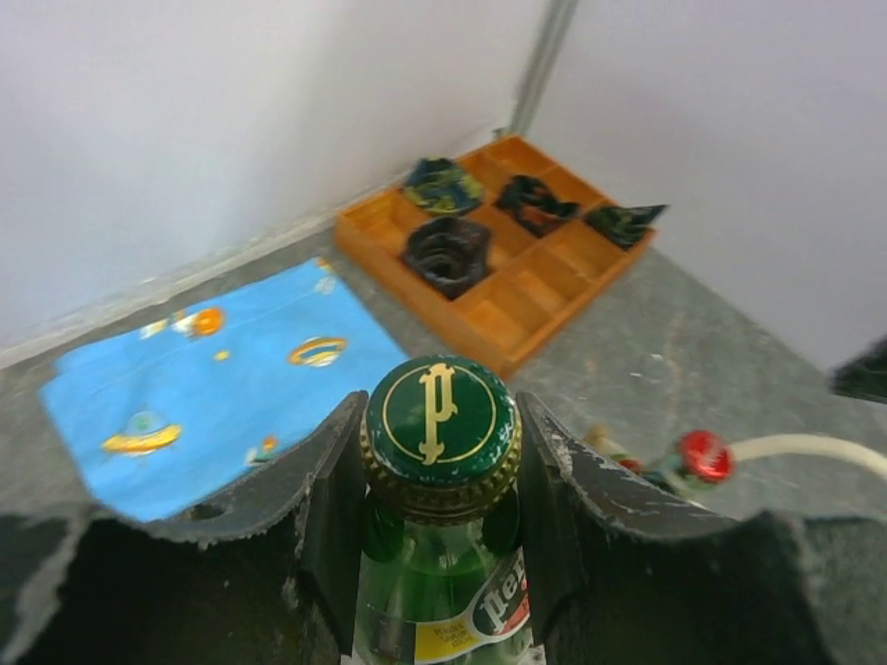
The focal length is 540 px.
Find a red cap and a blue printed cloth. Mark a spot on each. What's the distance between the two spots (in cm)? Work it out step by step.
Red cap: at (707, 456), depth ~ 26.1 cm
Blue printed cloth: at (164, 409), depth ~ 45.4 cm
Difference across the image ~ 36.7 cm
Depth difference = 45.4 - 26.1 = 19.3 cm
Distance = sqrt(difference across the image**2 + depth difference**2) = sqrt(36.7**2 + 19.3**2) = 41.5 cm
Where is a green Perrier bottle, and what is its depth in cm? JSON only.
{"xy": [441, 596], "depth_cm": 11.4}
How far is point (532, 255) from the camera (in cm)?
66.3
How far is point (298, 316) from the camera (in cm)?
54.6
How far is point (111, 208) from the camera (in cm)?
44.3
